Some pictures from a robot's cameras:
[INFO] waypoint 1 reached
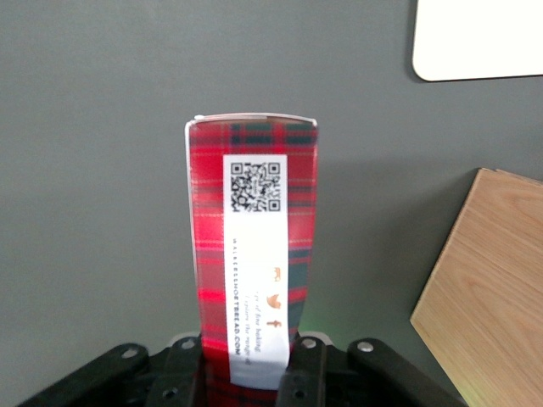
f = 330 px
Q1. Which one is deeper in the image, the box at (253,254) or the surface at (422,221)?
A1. the surface at (422,221)

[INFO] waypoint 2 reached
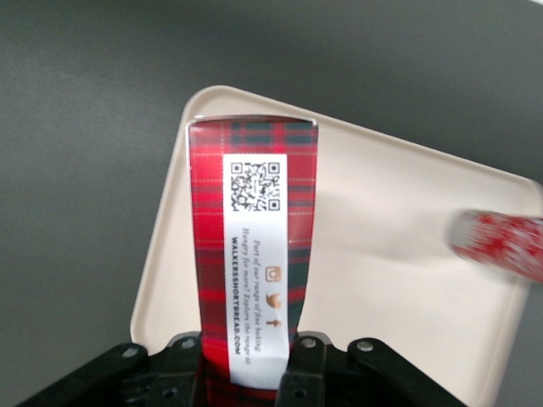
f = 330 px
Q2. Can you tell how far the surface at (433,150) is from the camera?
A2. about 33.0 centimetres

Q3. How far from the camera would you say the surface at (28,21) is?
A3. about 28.8 centimetres

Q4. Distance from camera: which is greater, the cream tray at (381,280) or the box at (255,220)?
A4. the cream tray

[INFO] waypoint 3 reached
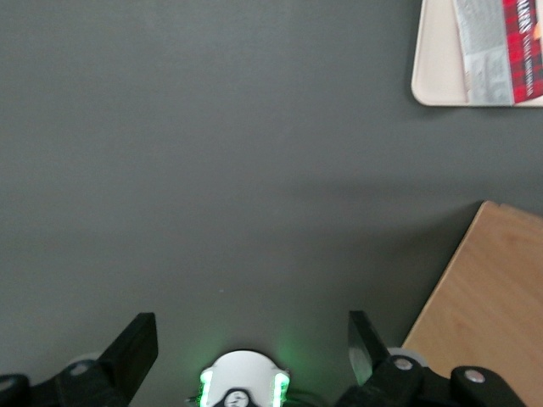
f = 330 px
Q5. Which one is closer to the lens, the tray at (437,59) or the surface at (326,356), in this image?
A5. the tray at (437,59)

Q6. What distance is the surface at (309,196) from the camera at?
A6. about 57.7 centimetres

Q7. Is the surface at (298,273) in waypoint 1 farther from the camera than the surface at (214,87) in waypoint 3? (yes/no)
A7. no

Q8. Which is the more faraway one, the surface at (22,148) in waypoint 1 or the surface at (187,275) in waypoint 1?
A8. the surface at (187,275) in waypoint 1

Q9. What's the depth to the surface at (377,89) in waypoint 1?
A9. about 54.4 centimetres

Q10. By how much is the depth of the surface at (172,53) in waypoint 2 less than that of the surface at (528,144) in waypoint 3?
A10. 22.3 centimetres

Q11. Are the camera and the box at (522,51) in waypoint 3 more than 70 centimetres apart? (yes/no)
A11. no

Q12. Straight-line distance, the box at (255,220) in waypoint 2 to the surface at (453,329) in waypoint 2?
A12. about 35.1 centimetres

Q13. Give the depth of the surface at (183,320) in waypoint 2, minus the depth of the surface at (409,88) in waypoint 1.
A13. -22.2 centimetres

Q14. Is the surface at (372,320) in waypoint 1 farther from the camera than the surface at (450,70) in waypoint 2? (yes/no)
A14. yes

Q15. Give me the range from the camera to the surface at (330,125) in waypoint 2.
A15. about 32.1 centimetres

